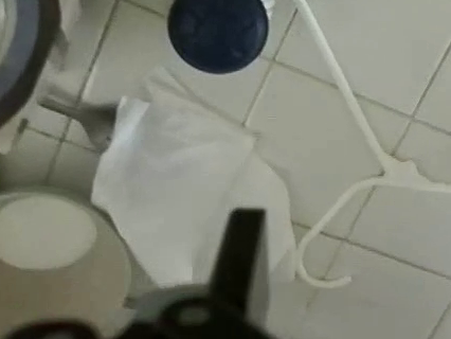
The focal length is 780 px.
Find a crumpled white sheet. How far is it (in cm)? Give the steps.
Location: (173, 175)
Edge pixels: (149, 279), (243, 129)
Size in pixels = √((243 - 149)² + (279 - 129)²) = 177 px
Physical size ≈ 12.2 cm
Distance from the camera = focal length × physical size / size in pixels = 780 × 12.2 / 177 = 53.8 cm
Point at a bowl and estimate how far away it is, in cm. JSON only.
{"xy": [15, 277], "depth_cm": 55.6}
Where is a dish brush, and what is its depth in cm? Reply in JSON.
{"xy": [218, 24], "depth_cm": 44.3}
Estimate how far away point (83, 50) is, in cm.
51.8
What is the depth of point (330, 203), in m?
0.590
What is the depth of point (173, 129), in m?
0.533
